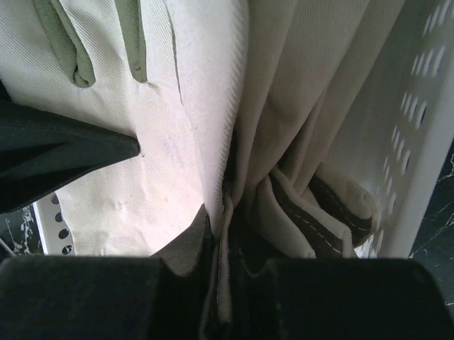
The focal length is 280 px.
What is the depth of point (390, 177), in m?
0.142
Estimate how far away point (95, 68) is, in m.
0.133
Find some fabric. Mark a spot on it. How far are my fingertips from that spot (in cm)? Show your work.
Where the fingertips would meet: pixel (222, 209), depth: about 14.9 cm
Fabric: pixel (72, 54), depth: about 12.9 cm
Ahead = object depth - fingertip depth = 12.9 - 14.9 = -2.0 cm
Right of the fingertips: about -7.0 cm
Down from the fingertips: about -7.5 cm
Straight-line distance = sqrt(ahead^2 + right^2 + down^2) = sqrt((-2.0)^2 + (-7.0)^2 + (-7.5)^2) = 10.5 cm
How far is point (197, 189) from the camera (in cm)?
15.6
